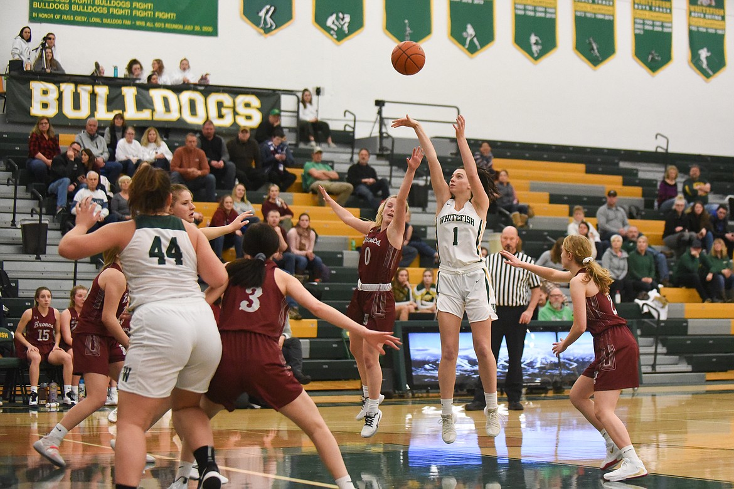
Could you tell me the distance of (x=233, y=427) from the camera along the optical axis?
8.26m

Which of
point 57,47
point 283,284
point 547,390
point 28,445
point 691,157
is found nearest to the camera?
point 283,284

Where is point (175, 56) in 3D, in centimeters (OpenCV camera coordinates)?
(-414, -408, 1877)

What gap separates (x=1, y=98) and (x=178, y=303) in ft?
46.2

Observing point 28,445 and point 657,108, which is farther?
point 657,108

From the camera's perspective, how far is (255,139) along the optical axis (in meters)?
17.1

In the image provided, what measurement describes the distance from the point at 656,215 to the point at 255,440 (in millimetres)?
14862

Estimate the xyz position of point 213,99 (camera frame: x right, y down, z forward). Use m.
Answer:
(-3.13, -2.96, 17.70)

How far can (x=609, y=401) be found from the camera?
18.9 ft

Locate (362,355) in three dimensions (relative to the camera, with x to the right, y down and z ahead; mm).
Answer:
(-42, 977, 7660)

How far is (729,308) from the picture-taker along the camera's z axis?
16.4 metres

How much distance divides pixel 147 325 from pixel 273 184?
12.2 meters

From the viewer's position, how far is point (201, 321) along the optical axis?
14.0 ft

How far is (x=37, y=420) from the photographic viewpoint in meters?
8.73

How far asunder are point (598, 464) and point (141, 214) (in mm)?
3609

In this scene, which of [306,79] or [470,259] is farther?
[306,79]

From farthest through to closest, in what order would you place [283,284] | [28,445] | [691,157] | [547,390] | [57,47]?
[691,157] → [57,47] → [547,390] → [28,445] → [283,284]

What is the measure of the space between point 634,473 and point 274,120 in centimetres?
1278

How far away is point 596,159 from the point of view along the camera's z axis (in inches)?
858

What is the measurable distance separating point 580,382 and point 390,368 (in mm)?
5615

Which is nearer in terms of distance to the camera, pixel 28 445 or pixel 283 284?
pixel 283 284

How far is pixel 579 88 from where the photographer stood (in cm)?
2264

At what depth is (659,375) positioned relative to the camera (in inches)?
552
